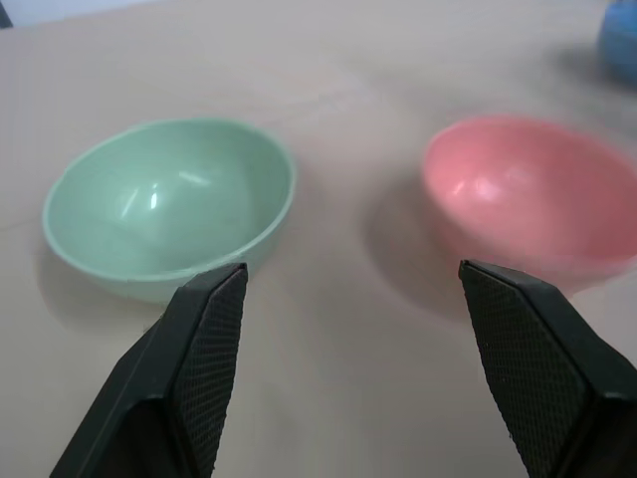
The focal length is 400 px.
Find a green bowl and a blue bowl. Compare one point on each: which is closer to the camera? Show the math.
Green bowl: pixel (169, 204), depth ≈ 27.1 cm
Blue bowl: pixel (621, 35), depth ≈ 39.3 cm
Depths: 27.1 < 39.3
Closer to the camera: green bowl
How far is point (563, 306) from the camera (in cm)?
7.1
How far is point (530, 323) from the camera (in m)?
0.070
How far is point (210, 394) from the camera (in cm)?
7.1
